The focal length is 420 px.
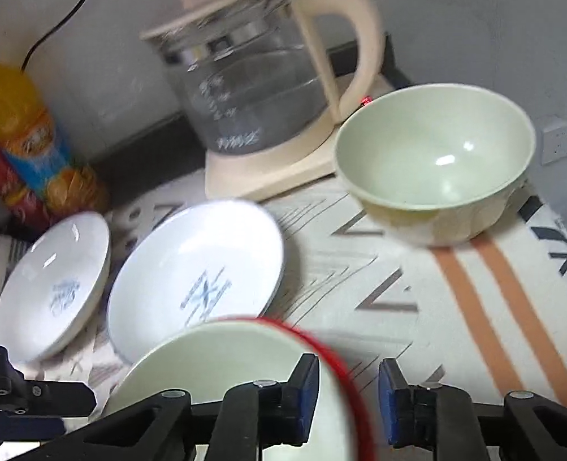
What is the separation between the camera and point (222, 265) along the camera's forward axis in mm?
367

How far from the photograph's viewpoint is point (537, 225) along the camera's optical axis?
0.904 feet

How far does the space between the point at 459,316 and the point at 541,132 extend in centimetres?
59.1

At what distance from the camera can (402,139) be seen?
342 millimetres

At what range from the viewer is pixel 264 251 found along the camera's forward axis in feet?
1.133

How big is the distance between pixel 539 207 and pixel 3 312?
1.883 ft

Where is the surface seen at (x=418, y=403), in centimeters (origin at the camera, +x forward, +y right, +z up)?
(8.9, 3.1, -4.1)

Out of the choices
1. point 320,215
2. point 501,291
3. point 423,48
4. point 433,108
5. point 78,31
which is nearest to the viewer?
point 501,291

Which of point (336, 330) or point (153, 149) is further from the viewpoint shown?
point (153, 149)

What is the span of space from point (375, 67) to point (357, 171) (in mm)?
109

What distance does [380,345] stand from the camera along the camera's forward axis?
26.8 centimetres

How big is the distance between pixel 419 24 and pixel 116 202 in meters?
0.463

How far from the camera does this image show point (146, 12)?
0.440 meters

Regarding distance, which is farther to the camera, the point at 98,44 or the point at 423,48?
the point at 423,48

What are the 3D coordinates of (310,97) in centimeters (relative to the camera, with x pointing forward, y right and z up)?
(36.7, 2.2, 12.0)

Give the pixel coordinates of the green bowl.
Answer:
[234, 378]

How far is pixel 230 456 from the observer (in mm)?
64

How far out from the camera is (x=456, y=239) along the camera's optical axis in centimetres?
27.5
